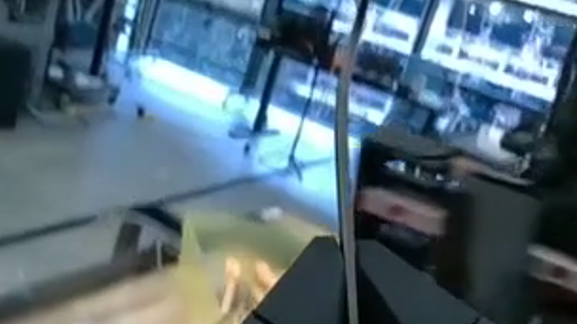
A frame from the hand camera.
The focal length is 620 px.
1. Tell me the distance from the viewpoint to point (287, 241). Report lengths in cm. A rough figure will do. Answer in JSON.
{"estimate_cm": 80}
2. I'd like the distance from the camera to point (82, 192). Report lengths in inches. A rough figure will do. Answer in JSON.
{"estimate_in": 120}
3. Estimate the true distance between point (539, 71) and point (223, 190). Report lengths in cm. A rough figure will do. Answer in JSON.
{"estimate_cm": 238}
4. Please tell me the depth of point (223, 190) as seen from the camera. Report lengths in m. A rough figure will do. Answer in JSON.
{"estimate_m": 3.67}
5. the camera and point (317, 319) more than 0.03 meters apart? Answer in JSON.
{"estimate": true}
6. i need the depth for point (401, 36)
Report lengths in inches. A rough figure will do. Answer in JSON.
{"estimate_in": 181}
